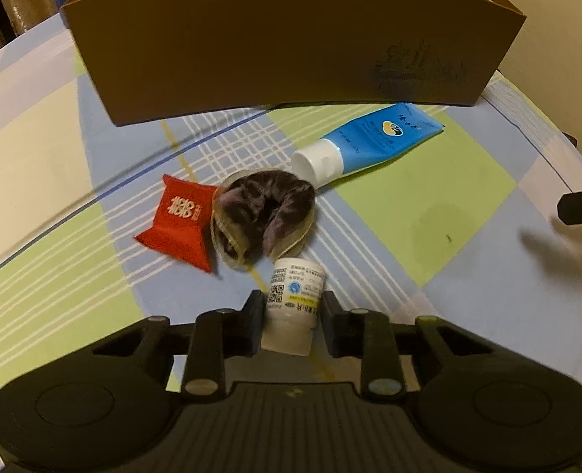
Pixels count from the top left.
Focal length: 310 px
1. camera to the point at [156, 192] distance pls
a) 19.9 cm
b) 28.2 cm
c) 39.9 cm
a
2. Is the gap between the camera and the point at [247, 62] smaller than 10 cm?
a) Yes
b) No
b
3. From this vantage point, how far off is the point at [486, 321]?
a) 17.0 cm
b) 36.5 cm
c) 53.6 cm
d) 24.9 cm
a
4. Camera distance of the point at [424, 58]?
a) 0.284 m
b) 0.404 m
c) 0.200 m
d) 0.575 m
c
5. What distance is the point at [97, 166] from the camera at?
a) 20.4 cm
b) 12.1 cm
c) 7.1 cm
a
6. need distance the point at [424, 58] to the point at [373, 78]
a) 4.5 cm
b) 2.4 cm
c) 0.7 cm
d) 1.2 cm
a
